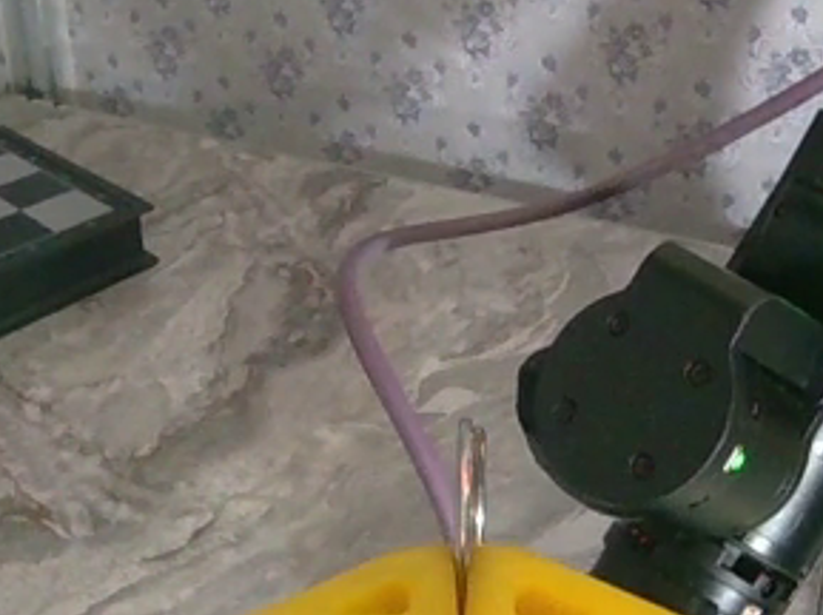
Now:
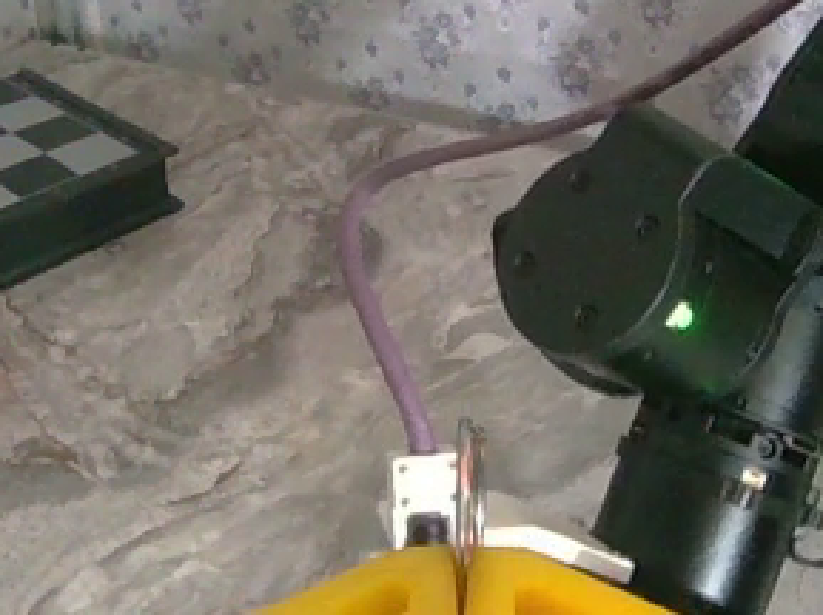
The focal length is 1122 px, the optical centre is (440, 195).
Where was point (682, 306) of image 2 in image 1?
moved
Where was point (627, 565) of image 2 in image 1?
out of view
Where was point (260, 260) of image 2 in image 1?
[234, 316]
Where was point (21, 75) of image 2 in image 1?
out of view
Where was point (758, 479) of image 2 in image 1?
moved
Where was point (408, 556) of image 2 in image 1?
on the gripper
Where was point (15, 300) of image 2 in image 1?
out of view
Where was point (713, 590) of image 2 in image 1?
out of view
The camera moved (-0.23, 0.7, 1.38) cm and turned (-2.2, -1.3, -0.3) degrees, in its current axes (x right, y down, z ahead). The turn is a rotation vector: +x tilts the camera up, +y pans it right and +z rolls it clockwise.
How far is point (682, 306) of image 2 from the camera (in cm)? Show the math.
In image 1: it moved, so can't triangulate
Depth ≈ 27.2 cm
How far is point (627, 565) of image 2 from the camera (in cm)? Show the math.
In image 1: out of view, so can't triangulate
Depth ≈ 33.0 cm
